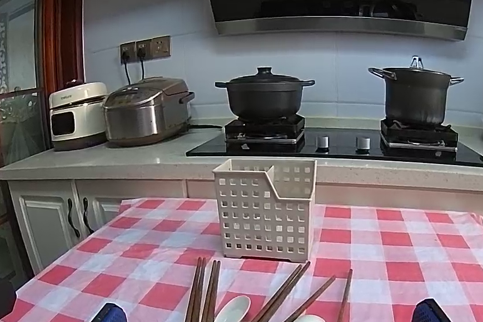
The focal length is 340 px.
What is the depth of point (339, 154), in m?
0.801
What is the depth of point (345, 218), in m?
0.698
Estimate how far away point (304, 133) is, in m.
1.124
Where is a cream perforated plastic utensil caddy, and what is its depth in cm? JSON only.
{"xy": [263, 198], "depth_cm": 50.7}
